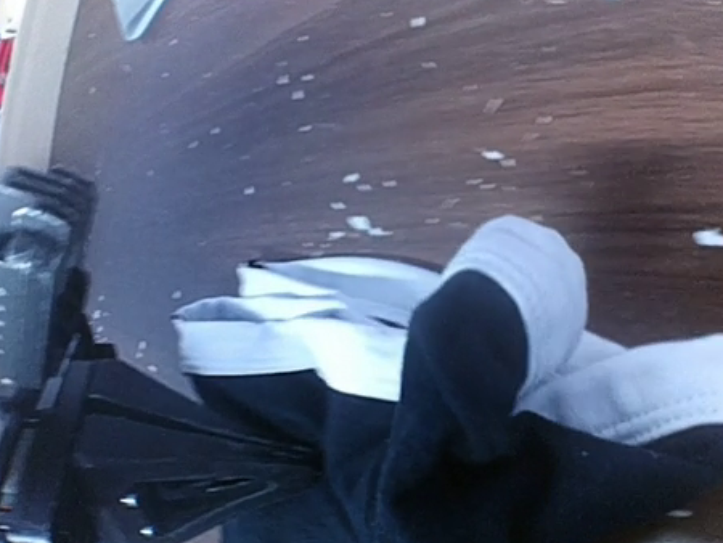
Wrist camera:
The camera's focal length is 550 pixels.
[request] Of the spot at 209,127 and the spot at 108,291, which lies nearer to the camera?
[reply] The spot at 209,127
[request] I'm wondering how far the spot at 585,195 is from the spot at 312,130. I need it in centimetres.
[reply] 10.0 cm
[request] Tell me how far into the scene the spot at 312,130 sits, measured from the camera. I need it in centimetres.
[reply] 18.7 cm
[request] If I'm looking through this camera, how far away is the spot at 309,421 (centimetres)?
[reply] 17.6 cm
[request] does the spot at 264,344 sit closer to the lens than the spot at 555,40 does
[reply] Nope
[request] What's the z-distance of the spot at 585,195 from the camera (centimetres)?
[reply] 12.3 cm
